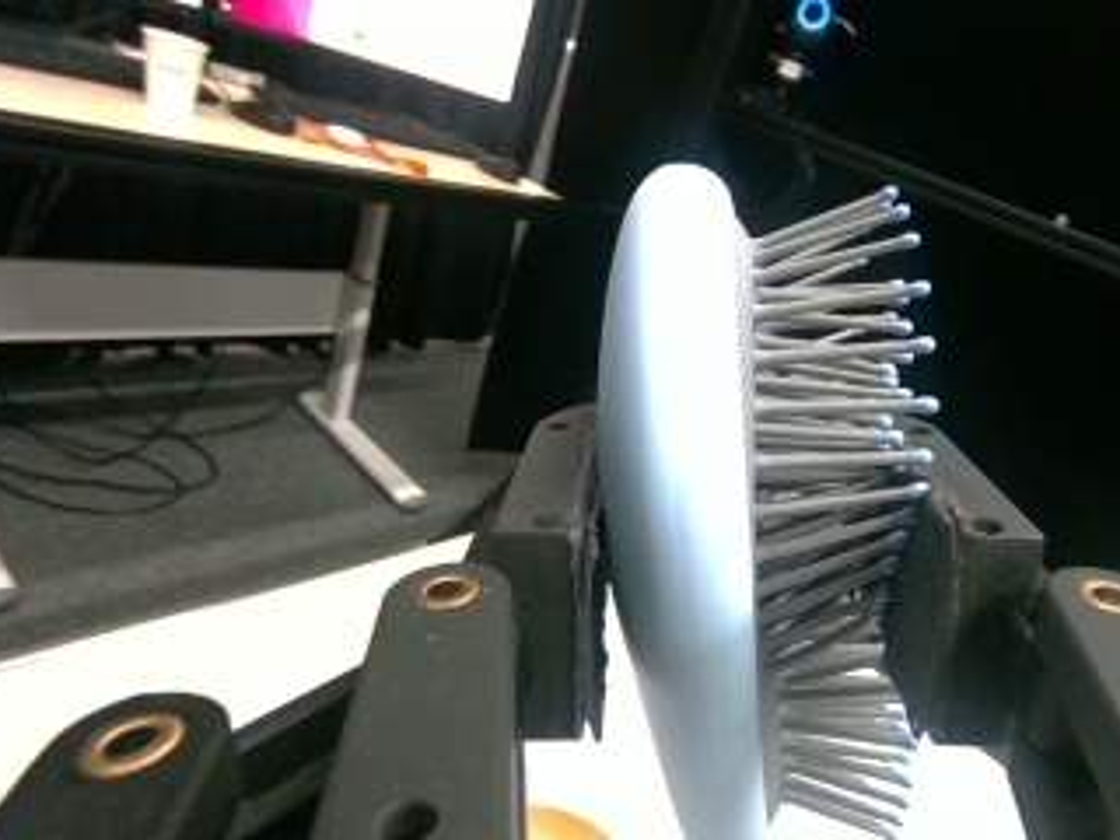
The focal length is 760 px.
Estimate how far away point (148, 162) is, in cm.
84.9
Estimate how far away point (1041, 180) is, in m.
1.16
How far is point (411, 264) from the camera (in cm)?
215.9
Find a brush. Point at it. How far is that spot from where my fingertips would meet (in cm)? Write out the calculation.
Where the fingertips would meet: pixel (729, 470), depth ≈ 11.4 cm
Brush: pixel (694, 509), depth ≈ 7.6 cm
Forward = object depth − fingertip depth = 7.6 − 11.4 = -3.8 cm
Right of the fingertips ≈ -0.7 cm
Down from the fingertips ≈ 0.1 cm
Total distance = √(forward² + right² + down²) = √((-3.8)² + (-0.7)² + 0.1²) = 3.9 cm
